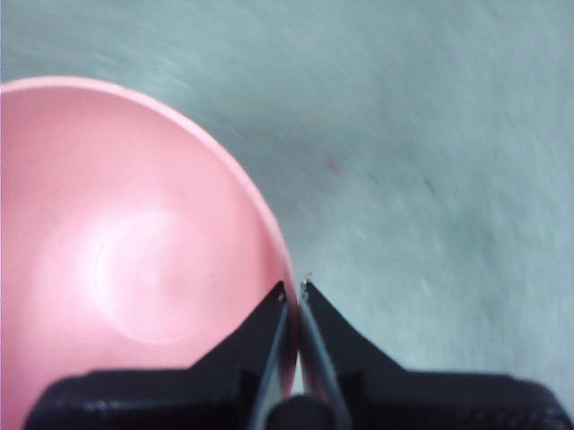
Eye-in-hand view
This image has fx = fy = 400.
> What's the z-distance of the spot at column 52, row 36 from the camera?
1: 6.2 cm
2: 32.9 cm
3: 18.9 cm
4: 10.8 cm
2
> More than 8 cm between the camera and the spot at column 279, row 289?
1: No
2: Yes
2
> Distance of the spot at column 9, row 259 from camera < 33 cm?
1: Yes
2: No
1
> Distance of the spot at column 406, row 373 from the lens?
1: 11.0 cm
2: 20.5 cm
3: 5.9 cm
3
